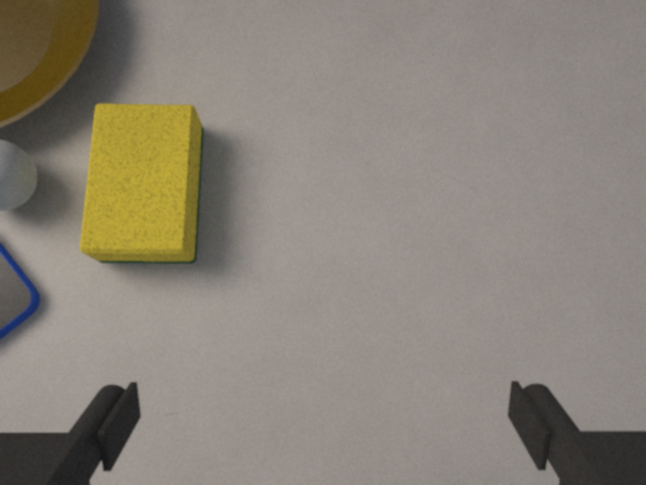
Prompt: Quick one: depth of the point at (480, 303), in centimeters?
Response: About 30.9 centimeters.

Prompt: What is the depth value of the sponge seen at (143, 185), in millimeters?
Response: About 289 millimeters.

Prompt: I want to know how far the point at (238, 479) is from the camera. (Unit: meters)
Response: About 0.283 meters.

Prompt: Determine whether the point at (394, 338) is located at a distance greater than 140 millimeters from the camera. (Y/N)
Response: Y.

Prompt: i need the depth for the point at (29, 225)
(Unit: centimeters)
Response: About 31.2 centimeters.

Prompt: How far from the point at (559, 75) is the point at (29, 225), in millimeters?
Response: About 341 millimeters.

